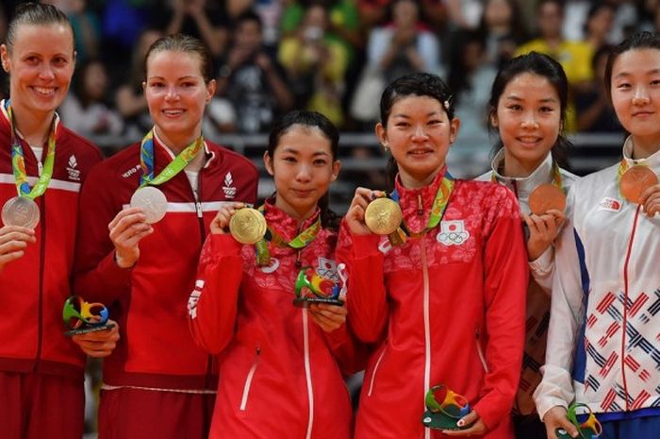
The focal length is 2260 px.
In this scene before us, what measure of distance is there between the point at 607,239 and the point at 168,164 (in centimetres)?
210

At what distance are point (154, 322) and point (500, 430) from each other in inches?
64.7

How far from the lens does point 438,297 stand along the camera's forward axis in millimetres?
8609

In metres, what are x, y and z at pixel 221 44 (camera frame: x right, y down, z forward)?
(-0.99, -1.58, 20.47)

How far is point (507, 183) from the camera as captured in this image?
9523mm

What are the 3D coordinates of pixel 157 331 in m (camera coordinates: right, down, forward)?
(-0.71, 0.46, 9.33)

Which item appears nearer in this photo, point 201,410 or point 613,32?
point 201,410

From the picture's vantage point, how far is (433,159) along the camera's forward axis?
353 inches

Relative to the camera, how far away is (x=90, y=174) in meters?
9.59

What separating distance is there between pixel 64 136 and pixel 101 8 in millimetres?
12305

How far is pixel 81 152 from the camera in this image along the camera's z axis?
32.1ft

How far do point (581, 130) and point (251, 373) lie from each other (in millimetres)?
9812

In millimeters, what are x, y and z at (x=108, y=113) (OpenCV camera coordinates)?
(-1976, -944, 20172)

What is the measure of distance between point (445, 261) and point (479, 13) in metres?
12.2

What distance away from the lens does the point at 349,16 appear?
21109 millimetres

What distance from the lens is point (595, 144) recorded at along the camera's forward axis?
703 inches

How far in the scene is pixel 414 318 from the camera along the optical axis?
861cm

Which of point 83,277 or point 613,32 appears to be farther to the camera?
point 613,32

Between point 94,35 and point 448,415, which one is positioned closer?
point 448,415

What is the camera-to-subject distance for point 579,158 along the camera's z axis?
60.9 ft
